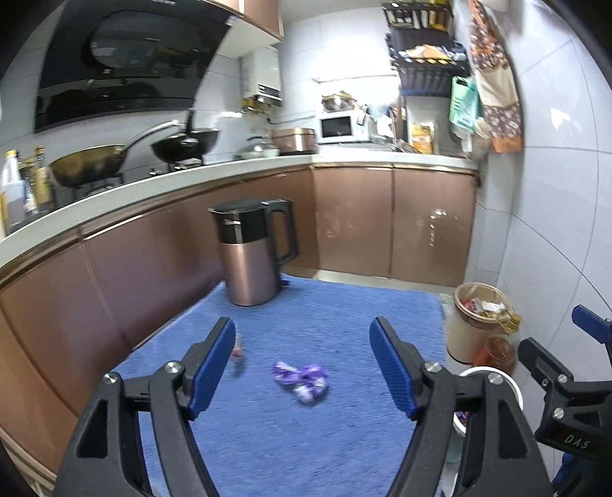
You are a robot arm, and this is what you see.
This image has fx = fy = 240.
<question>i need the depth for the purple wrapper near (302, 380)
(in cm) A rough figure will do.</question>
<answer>The depth is 31 cm.</answer>
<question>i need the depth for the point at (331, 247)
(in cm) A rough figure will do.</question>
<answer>The depth is 140 cm.</answer>
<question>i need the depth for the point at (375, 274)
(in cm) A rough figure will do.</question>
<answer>The depth is 135 cm.</answer>
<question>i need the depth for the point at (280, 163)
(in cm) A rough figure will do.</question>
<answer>The depth is 95 cm.</answer>
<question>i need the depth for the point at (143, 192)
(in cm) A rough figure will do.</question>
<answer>The depth is 44 cm.</answer>
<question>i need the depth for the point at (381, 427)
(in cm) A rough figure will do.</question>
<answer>The depth is 25 cm.</answer>
